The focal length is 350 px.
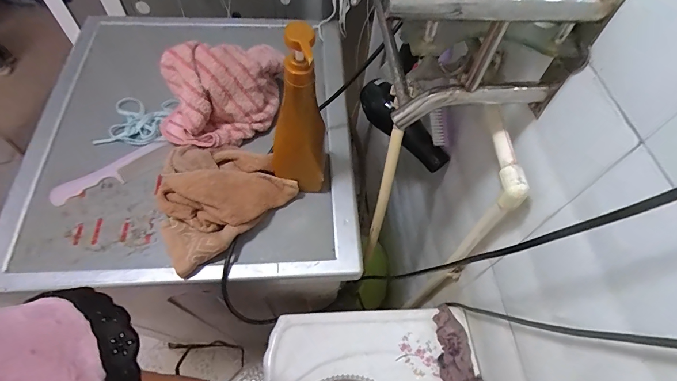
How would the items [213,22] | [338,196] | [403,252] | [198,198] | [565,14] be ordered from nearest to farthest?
1. [565,14]
2. [198,198]
3. [338,196]
4. [213,22]
5. [403,252]

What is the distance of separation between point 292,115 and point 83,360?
34.5cm

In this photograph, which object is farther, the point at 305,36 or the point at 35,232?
the point at 35,232

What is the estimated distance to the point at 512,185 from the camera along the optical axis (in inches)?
16.39

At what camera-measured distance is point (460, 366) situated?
0.593 meters

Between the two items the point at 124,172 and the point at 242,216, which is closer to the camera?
the point at 242,216

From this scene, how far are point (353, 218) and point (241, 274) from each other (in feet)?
0.643

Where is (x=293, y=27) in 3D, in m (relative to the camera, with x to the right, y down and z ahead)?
(-0.049, -0.176, 0.382)

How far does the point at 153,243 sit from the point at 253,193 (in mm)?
178

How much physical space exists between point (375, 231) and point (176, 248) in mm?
341

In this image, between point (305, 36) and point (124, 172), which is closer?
point (305, 36)

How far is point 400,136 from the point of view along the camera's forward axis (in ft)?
1.747

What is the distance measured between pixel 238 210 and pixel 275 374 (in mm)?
282

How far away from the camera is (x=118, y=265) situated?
0.536 metres

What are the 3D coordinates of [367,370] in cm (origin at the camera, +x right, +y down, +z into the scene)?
(5.0, 30.9, 60.3)

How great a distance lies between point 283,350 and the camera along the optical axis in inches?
23.74

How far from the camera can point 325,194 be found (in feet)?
2.011

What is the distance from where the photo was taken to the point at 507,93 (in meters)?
0.404

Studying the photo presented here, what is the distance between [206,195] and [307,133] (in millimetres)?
180

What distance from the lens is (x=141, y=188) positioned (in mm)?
603

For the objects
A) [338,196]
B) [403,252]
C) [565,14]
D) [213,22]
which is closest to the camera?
[565,14]

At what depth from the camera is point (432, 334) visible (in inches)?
25.09

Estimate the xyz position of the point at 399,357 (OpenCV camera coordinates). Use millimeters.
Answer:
(106, 291, 616)
